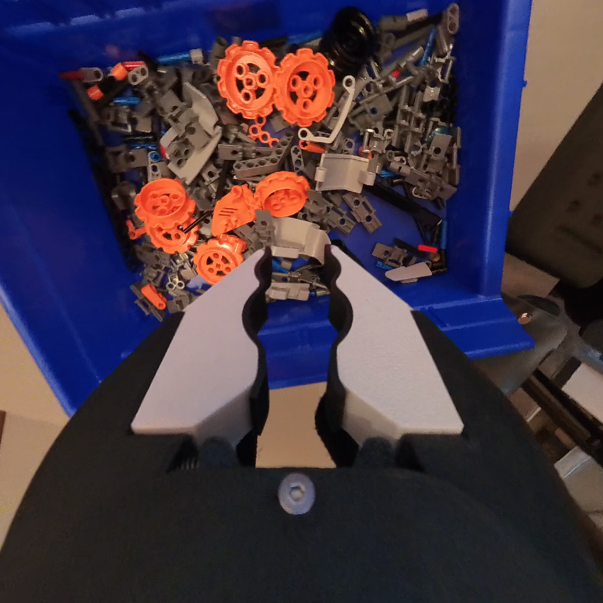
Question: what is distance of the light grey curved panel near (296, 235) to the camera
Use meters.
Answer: ~0.234 meters

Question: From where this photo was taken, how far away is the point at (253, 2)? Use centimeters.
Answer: ~14.9 centimeters

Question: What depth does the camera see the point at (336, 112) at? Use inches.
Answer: ~8.0 inches

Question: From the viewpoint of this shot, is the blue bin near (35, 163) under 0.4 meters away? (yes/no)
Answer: Yes

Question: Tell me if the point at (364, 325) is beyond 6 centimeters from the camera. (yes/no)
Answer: Yes

